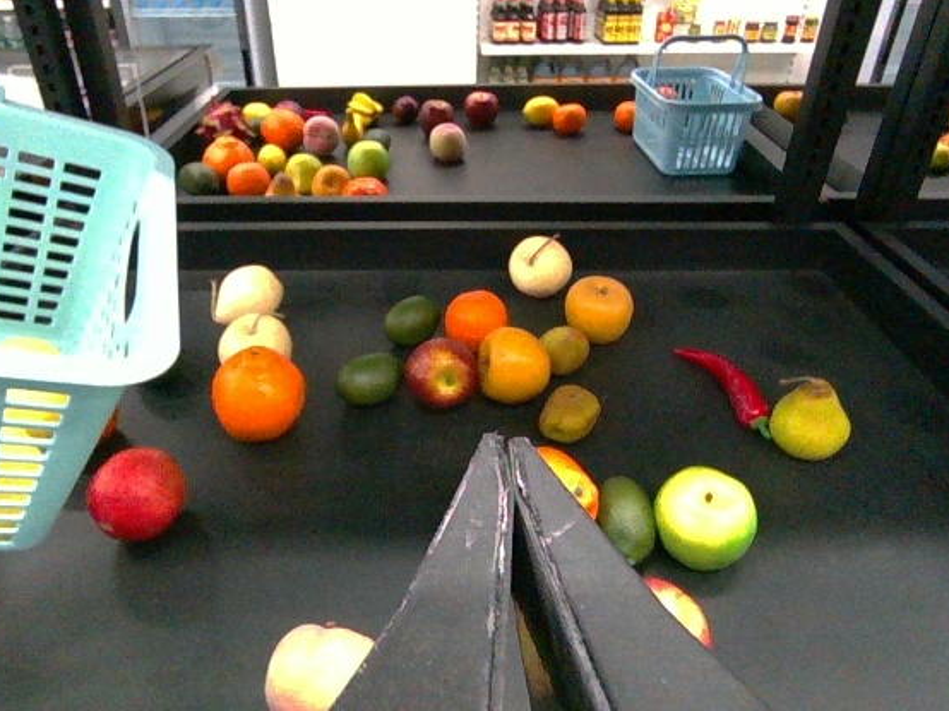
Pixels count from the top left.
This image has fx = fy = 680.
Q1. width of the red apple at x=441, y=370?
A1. 8.0 cm

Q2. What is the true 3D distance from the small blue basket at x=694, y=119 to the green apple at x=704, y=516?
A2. 98.5 cm

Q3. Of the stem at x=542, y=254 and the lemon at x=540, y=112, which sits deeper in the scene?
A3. The lemon

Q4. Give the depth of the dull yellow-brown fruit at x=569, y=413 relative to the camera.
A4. 70.7 cm

